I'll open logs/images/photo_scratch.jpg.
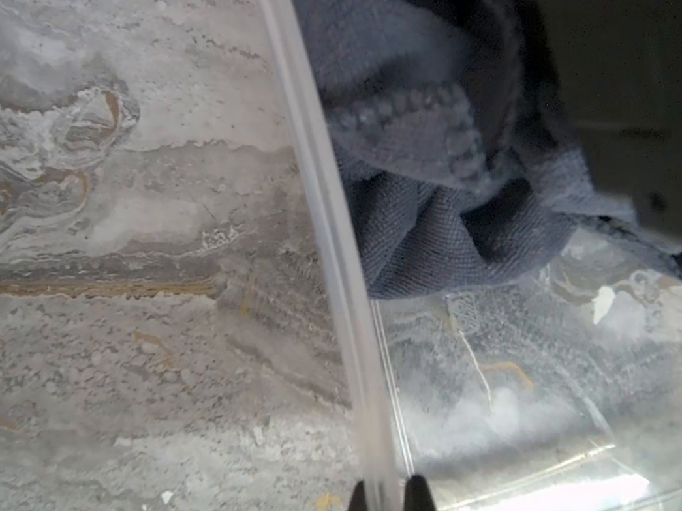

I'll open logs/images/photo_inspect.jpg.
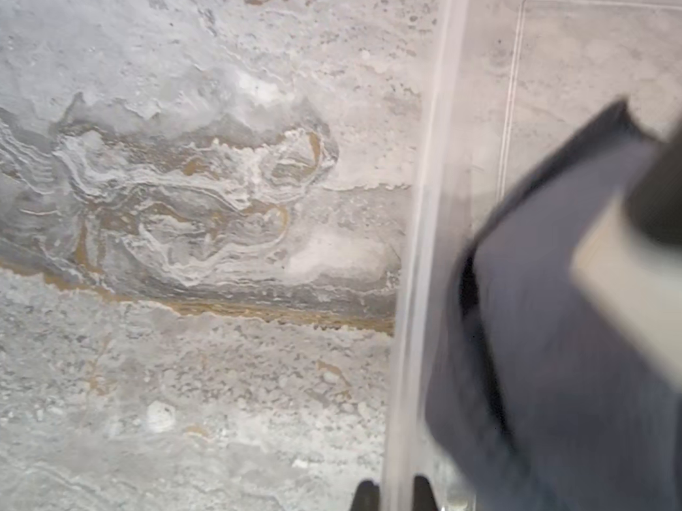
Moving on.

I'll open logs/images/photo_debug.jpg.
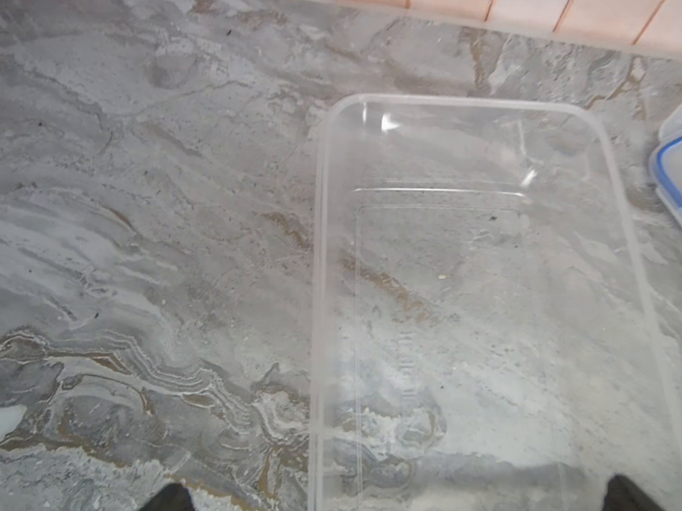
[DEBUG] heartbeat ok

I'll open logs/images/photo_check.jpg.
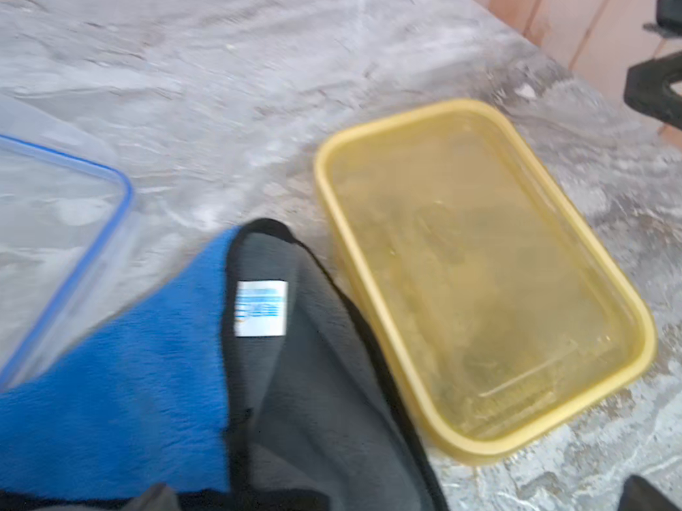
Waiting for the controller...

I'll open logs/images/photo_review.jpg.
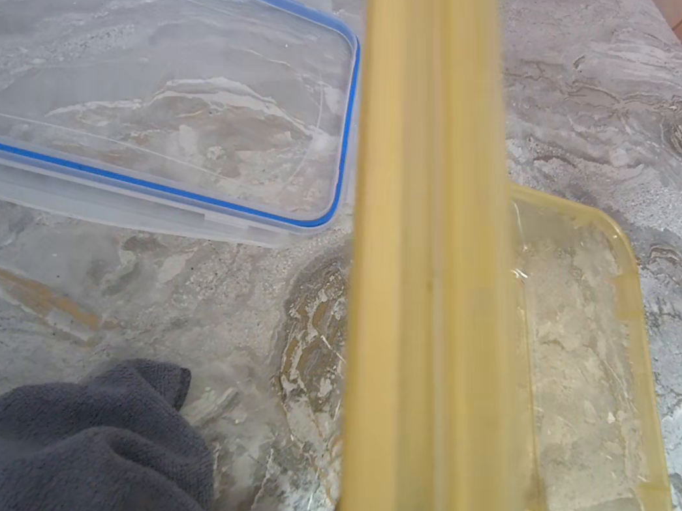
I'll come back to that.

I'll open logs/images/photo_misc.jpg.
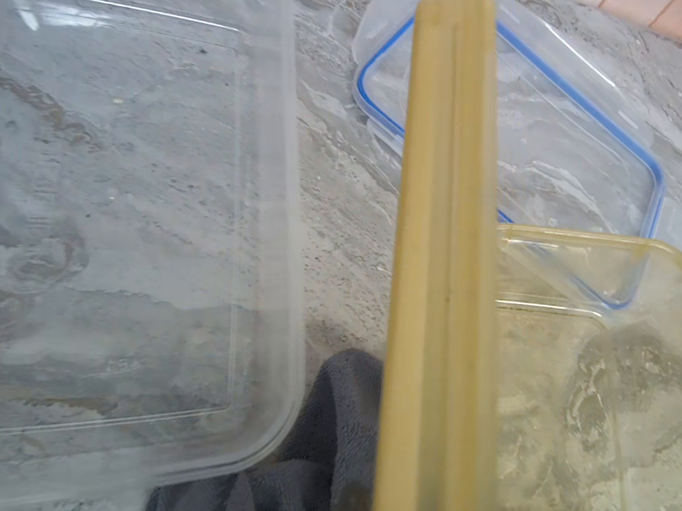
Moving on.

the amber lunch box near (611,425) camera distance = 246 mm
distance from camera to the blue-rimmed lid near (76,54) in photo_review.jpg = 246 mm
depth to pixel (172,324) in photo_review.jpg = 212 mm
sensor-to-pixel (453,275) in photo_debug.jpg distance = 268 mm
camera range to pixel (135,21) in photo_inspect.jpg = 174 mm
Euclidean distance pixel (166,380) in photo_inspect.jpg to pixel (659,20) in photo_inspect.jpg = 209 mm
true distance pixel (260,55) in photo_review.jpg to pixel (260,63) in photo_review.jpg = 6 mm
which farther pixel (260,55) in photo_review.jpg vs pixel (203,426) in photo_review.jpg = pixel (260,55) in photo_review.jpg
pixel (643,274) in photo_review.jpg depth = 297 mm
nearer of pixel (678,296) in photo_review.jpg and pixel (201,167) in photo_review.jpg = pixel (201,167) in photo_review.jpg
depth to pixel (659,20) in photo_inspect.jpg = 138 mm
